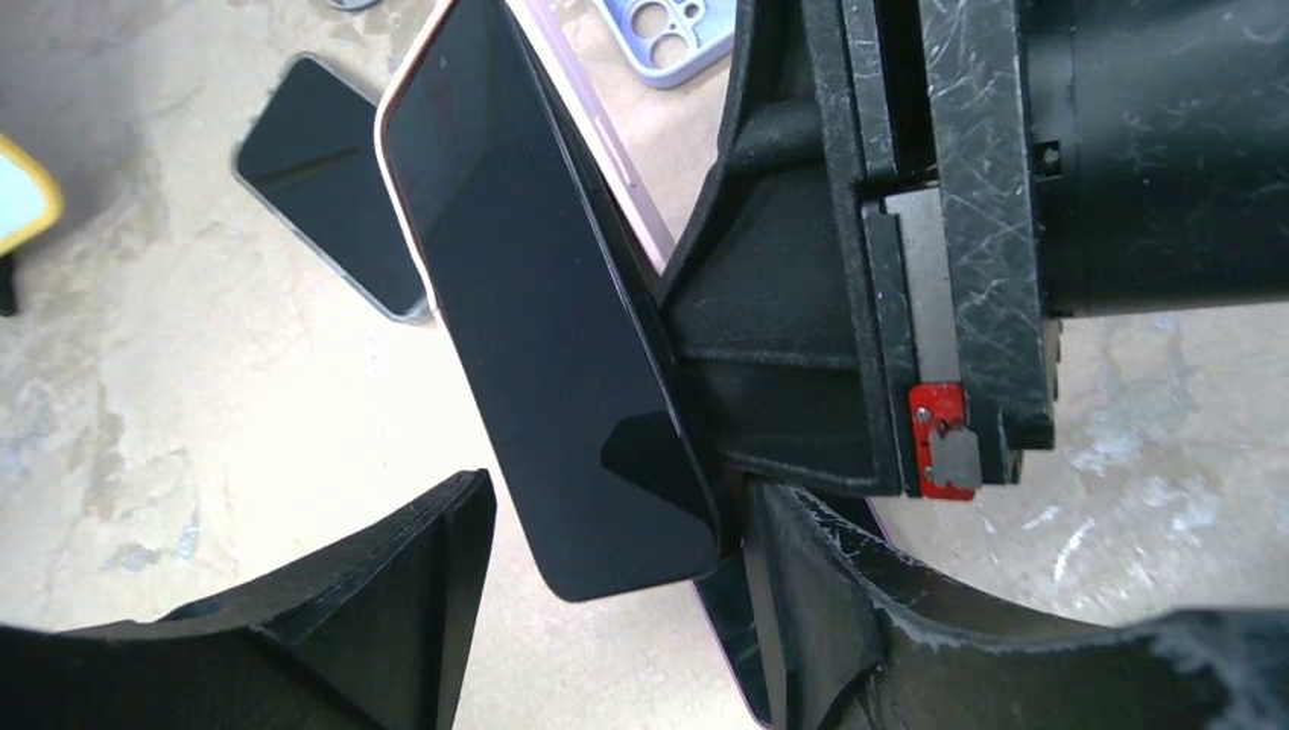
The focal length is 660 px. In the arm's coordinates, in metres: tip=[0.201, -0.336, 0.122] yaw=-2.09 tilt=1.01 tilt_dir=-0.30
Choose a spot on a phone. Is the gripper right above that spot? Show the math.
Phone: at (532, 306)
Going straight down, the gripper lands at: (623, 481)
Gap right in the image: about -0.021 m
Gap up in the image: about 0.041 m
Image right, in the arm's axes = (cos(yaw), sin(yaw)) = (cos(-2.09), sin(-2.09)) = (-0.496, -0.868)
Image up, in the arm's axes = (-sin(yaw), cos(yaw)) = (0.868, -0.496)
Move = gap right * image right + gap up * image up = -0.021 * (-0.496, -0.868) + 0.041 * (0.868, -0.496) = (0.046, -0.002) m
Target = tip + move = (0.201, -0.336) + (0.046, -0.002) = (0.247, -0.338) m
Distance to move = sqrt(0.046^2 + (-0.002)^2) = 0.046 m
Lined up (within 0.02 m)? 0.046 >= 0.02, so no
